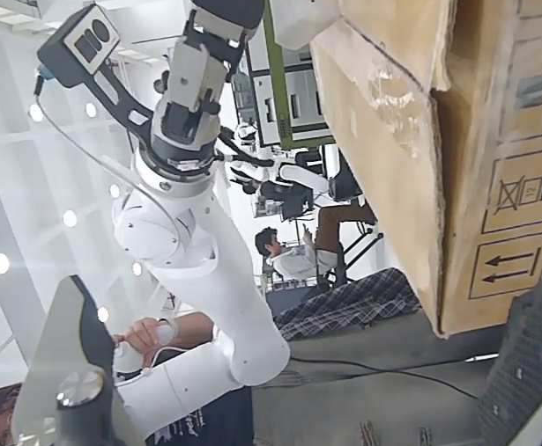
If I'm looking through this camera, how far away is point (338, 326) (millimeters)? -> 892
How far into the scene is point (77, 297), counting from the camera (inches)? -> 4.4
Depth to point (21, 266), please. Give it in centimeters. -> 509.9
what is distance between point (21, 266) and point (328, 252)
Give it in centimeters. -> 371.1
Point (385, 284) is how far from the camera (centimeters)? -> 93.5
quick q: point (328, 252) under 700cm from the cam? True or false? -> true
